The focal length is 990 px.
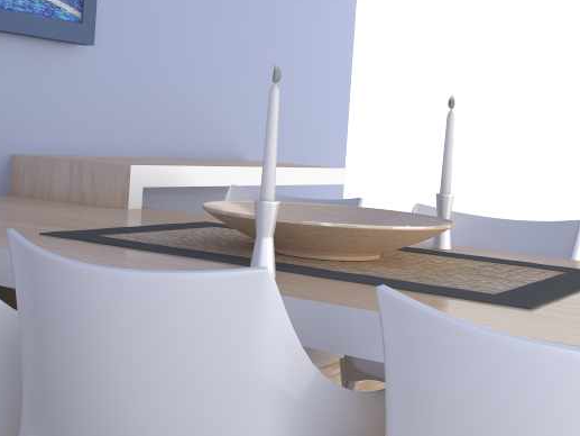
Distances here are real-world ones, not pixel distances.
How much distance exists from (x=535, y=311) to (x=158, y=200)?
227 cm

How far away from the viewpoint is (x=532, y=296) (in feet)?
5.26

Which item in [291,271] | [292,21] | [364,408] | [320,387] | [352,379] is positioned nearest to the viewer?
[320,387]

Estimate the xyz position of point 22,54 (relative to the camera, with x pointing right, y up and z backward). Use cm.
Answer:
(-80, 49, -292)

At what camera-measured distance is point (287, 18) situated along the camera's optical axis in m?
4.22

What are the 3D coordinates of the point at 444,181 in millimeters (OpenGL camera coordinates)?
(344, 82, -2245)

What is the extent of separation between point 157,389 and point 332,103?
351 centimetres

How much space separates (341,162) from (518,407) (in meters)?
3.83

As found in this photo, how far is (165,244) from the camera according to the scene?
1.95 m

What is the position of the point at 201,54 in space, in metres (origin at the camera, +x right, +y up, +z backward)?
(-0.33, 0.61, -3.71)

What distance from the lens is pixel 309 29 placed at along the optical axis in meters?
4.39

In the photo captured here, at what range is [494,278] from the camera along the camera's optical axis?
180 centimetres

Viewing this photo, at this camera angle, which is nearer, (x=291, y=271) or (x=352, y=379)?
(x=291, y=271)

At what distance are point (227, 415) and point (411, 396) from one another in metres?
0.25

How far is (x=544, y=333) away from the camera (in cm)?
130

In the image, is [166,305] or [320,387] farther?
[320,387]

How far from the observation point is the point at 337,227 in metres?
1.73

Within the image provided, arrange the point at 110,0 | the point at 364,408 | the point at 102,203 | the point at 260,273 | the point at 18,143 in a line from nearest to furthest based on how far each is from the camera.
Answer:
the point at 260,273, the point at 364,408, the point at 102,203, the point at 18,143, the point at 110,0

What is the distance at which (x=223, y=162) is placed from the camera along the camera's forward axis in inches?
138

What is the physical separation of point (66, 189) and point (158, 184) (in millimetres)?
267

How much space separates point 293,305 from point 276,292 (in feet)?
0.82

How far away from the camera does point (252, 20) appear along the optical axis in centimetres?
399

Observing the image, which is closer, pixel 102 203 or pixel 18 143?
pixel 102 203
